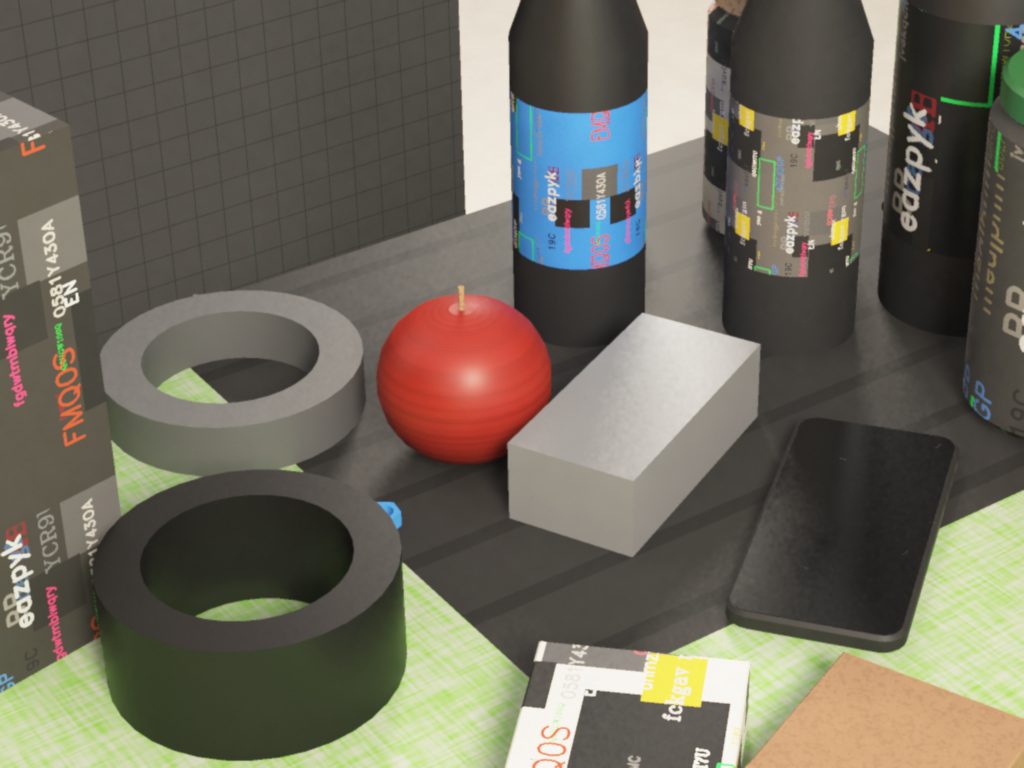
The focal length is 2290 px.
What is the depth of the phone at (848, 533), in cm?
90.3
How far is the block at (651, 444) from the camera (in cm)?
92.5
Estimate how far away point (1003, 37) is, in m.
0.951
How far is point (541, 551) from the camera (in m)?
0.896
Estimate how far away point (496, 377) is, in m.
0.909
